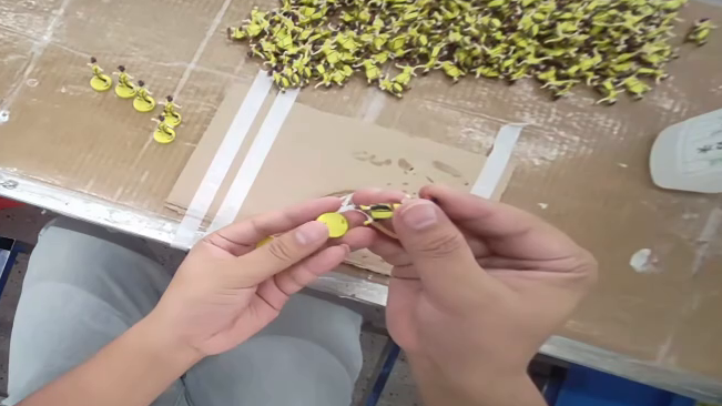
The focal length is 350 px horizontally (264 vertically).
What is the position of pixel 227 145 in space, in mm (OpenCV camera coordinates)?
(-99, -66, 289)

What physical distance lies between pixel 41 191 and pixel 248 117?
0.620ft

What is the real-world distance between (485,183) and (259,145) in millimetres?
185

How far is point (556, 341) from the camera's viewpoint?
1.205 feet

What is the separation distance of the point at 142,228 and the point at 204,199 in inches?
2.31

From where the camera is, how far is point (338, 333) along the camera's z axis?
1.131 feet

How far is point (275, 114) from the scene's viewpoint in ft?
1.037

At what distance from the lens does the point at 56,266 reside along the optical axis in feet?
0.841

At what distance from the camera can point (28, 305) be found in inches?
9.47

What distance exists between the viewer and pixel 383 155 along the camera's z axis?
1.124 ft

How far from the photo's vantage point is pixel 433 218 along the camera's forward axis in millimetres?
181

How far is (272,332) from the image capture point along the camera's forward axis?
0.317 m

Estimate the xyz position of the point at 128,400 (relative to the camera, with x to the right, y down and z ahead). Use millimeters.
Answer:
(-129, 163, 163)

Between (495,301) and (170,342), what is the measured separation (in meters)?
0.157

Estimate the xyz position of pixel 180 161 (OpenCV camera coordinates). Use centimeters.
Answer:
(-13.4, -5.2, 27.2)

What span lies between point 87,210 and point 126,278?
11.4cm

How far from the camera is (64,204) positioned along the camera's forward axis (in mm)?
217
